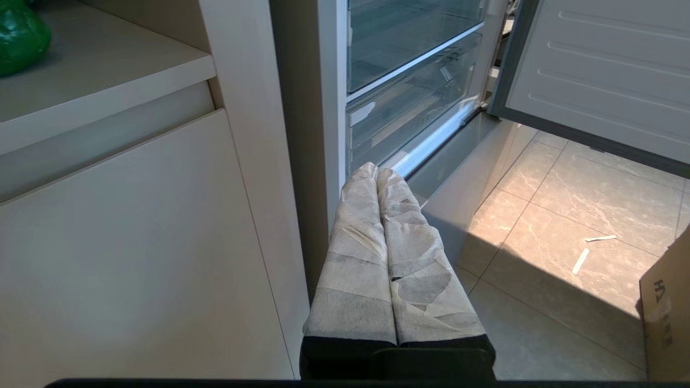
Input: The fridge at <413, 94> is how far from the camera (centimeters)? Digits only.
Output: 59.3
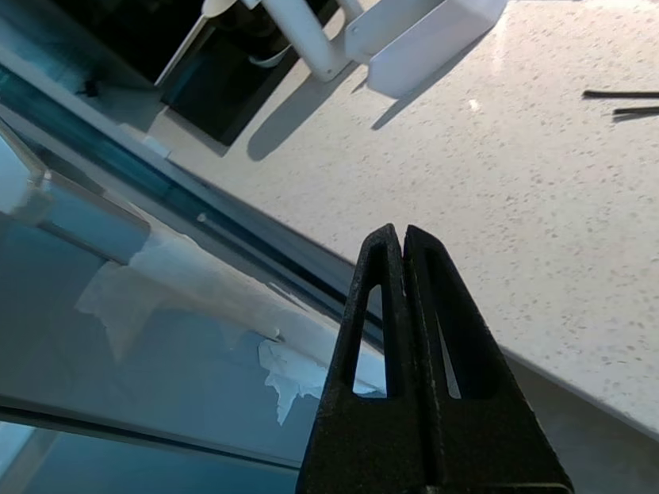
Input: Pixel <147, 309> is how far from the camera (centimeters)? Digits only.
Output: 14.6
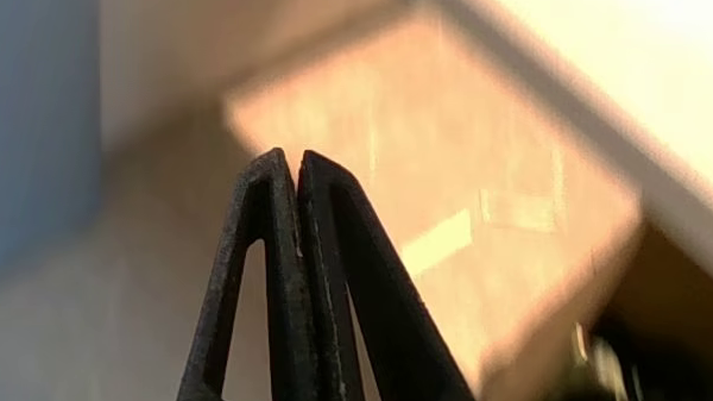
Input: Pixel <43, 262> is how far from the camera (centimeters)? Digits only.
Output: 129.7
